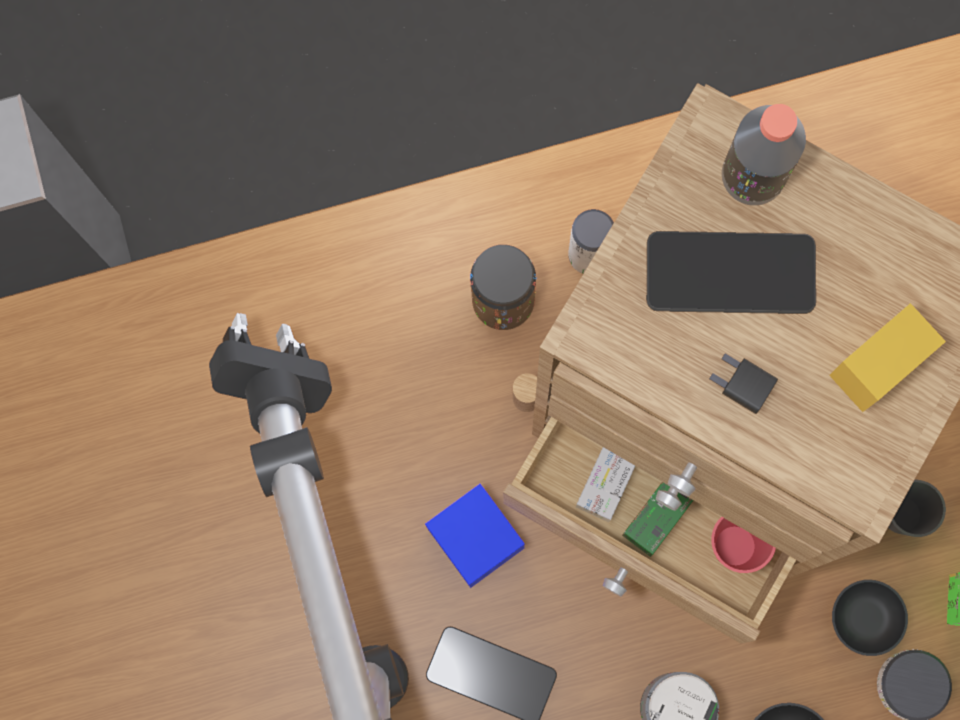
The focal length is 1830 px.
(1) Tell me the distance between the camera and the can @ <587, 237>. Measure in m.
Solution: About 2.21 metres
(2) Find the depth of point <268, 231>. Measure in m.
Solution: About 2.35 metres
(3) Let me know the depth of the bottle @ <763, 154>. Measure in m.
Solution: About 1.60 metres
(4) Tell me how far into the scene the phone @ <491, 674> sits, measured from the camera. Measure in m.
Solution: About 2.24 metres
